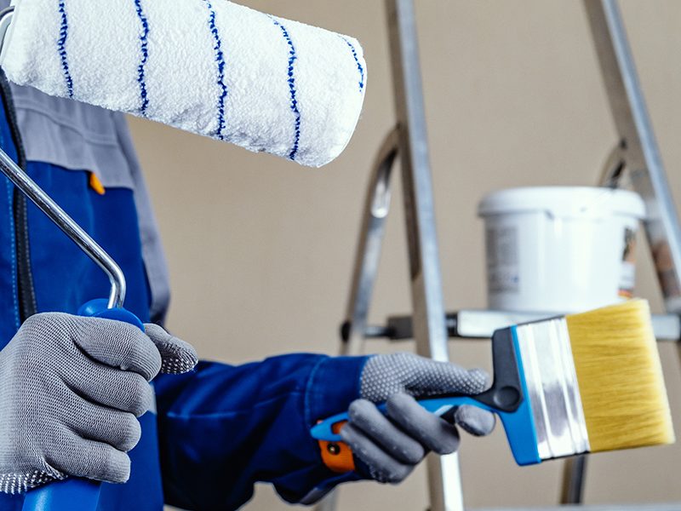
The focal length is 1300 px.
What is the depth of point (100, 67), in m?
0.74
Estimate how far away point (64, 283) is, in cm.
109.2
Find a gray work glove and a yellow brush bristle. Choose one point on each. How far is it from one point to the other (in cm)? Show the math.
Gray work glove: at (407, 415), depth ≈ 103.6 cm
Yellow brush bristle: at (620, 376), depth ≈ 103.9 cm
Gap in the image plane ≈ 17.3 cm
Depth gap = 103.9 - 103.6 = 0.3 cm
Distance = √(gap in the image plane² + depth gap²) = √(17.3² + 0.3²) = 17.3 cm
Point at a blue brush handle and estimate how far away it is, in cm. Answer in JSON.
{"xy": [443, 405], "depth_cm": 106.4}
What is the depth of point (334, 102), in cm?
78.0
